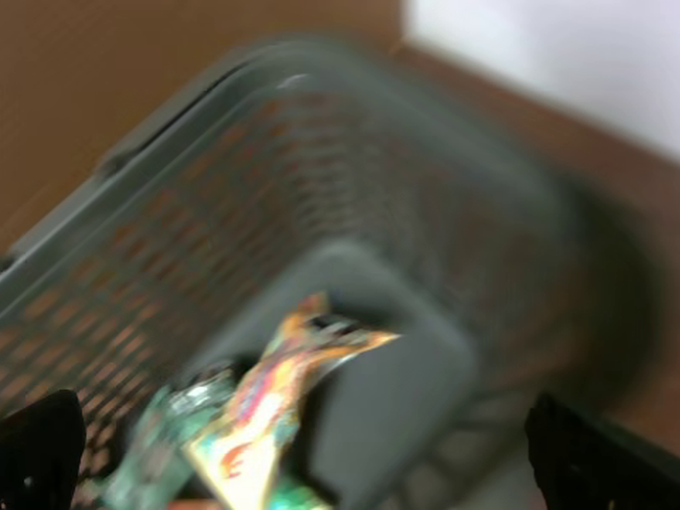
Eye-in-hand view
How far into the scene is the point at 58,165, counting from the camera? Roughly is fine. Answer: about 38 cm
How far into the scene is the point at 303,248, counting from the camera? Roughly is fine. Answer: about 50 cm
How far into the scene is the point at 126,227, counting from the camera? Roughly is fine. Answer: about 32 cm
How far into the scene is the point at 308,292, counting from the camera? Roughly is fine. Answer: about 50 cm
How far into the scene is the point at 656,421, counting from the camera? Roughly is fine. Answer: about 43 cm
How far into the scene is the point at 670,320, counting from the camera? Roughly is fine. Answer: about 47 cm
